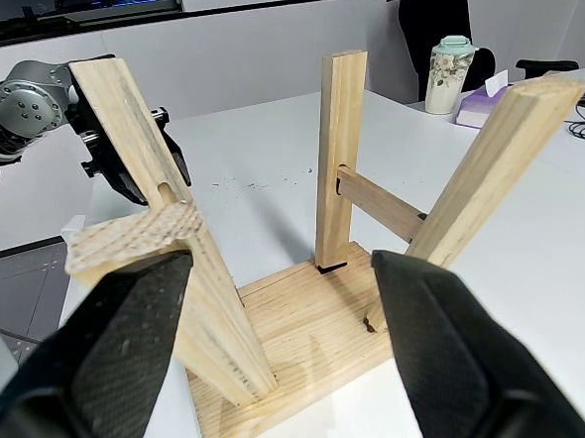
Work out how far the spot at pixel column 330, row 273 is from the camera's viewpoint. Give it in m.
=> From the lens, the spot at pixel column 330, row 273 is about 0.330 m away.
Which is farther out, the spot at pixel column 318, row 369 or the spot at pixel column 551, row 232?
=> Given the spot at pixel column 318, row 369 and the spot at pixel column 551, row 232, the farther one from the lens is the spot at pixel column 551, row 232.
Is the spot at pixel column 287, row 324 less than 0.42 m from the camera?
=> Yes
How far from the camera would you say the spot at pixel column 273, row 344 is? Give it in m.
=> The z-distance from the camera to the spot at pixel column 273, row 344 is 0.265 m.
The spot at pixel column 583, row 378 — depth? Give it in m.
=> Relative to the camera, the spot at pixel column 583, row 378 sits at a depth of 0.233 m.
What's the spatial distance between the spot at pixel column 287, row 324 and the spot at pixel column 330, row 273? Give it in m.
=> The spot at pixel column 330, row 273 lies at a distance from the spot at pixel column 287, row 324 of about 0.080 m.
